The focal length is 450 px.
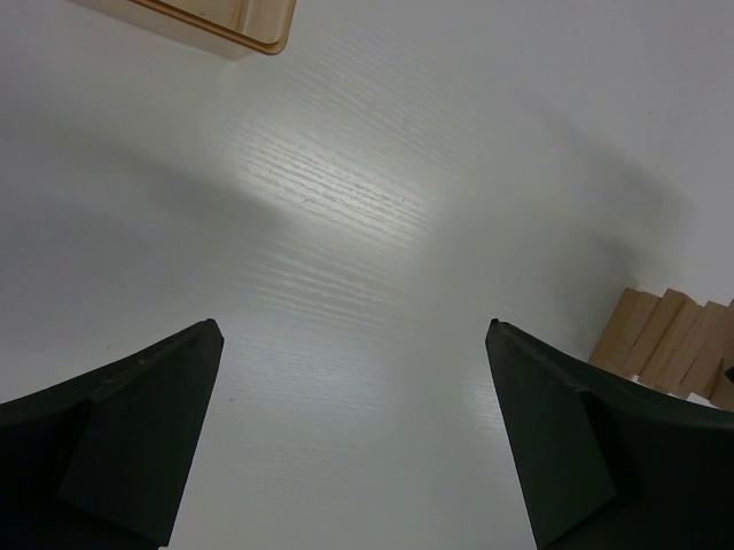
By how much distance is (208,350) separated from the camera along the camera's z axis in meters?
0.138

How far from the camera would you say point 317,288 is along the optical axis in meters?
0.255

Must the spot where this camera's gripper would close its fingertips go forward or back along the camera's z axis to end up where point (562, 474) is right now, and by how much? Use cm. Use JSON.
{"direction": "back", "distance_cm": 5.8}

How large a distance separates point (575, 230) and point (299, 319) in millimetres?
215

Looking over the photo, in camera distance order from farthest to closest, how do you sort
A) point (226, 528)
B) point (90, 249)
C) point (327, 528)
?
point (327, 528) → point (226, 528) → point (90, 249)

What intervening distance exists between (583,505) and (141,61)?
0.715 feet

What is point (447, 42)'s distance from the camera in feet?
0.802

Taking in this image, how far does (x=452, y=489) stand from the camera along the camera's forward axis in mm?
363

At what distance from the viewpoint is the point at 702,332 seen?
0.331 metres

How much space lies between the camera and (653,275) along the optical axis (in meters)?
0.393

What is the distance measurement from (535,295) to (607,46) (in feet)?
0.571

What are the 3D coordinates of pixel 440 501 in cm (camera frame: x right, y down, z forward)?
(5.6, 18.2, 36.1)

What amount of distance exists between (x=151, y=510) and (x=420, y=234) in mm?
206

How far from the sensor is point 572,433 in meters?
0.087

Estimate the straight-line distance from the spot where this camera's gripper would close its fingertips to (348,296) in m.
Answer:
0.117

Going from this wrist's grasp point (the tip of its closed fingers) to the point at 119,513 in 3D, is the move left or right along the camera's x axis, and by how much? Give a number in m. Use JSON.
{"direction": "left", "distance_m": 0.044}

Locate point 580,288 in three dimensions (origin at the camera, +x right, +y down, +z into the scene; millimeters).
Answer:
(167, 10, 356)

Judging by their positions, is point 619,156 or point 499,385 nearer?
point 499,385

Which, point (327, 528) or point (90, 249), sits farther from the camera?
point (327, 528)

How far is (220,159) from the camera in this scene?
0.699 ft

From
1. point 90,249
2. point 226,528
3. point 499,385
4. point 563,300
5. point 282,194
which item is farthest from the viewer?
point 563,300

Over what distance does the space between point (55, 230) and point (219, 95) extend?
3.66 inches

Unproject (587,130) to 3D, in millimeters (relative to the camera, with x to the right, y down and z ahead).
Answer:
(149, -101, 308)

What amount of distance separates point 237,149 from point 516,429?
173 millimetres

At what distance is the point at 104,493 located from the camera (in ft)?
0.278

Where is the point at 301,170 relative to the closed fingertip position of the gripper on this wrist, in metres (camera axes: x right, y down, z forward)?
(-0.029, -0.073, 0.082)

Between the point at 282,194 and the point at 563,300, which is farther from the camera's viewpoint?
the point at 563,300
